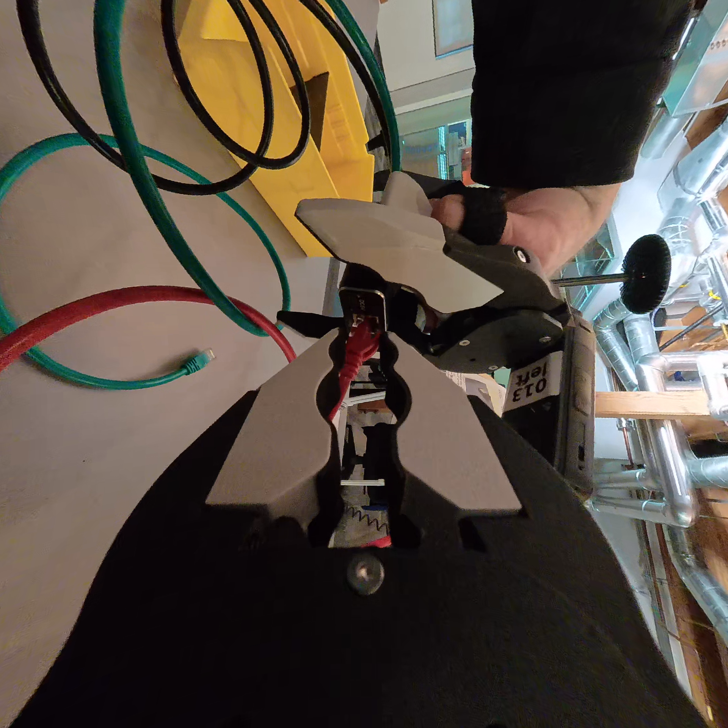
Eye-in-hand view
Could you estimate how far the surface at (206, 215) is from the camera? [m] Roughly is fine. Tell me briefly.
The camera is 0.30 m from the surface at (206, 215).
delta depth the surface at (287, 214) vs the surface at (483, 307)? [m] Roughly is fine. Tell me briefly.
The gap is 0.26 m.
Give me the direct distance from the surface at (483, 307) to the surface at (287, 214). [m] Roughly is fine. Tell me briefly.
It's about 0.35 m.
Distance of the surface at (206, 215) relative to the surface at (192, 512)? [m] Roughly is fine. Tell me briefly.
About 0.32 m, straight-line.
